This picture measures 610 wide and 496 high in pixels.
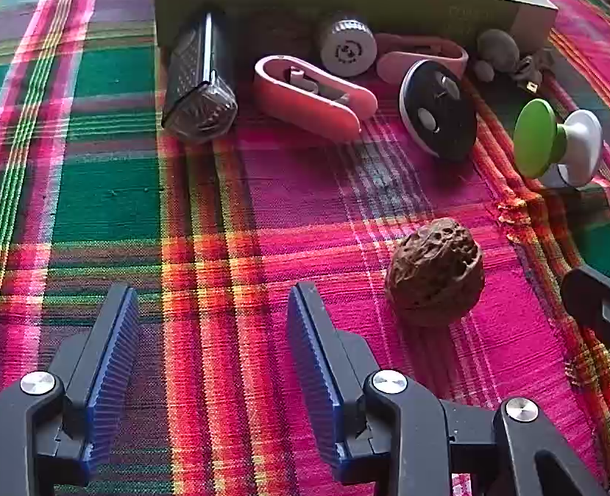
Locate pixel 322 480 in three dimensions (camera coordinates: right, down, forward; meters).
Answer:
(0.007, 0.060, 0.107)

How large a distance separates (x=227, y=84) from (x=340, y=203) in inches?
2.29

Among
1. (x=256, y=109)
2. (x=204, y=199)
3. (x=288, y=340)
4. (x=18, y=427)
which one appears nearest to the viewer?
(x=18, y=427)

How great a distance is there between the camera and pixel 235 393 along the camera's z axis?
0.380 feet

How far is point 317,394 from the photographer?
9.0 centimetres

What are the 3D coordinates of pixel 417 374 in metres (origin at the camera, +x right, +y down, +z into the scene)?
(0.034, 0.037, 0.127)

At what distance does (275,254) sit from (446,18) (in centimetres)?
16.6

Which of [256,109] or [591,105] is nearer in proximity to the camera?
[256,109]

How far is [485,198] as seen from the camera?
170 mm

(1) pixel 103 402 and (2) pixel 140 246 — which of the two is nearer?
(1) pixel 103 402

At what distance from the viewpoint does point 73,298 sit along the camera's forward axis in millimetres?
121

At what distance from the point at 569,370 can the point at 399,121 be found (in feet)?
0.400

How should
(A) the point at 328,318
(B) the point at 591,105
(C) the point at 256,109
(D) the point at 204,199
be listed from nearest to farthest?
(A) the point at 328,318, (D) the point at 204,199, (C) the point at 256,109, (B) the point at 591,105

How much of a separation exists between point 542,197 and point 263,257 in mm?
120

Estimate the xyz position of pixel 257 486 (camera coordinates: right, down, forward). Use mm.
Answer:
(-9, 60, 103)

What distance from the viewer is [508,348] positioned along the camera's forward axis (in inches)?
5.32

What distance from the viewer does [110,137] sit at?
6.24 inches

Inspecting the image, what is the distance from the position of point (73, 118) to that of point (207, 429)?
5.23 inches

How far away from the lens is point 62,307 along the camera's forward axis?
0.390ft

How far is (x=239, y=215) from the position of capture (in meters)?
0.148

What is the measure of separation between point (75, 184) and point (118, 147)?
2.3cm

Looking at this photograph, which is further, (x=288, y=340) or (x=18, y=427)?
(x=288, y=340)

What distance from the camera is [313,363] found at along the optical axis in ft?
0.311
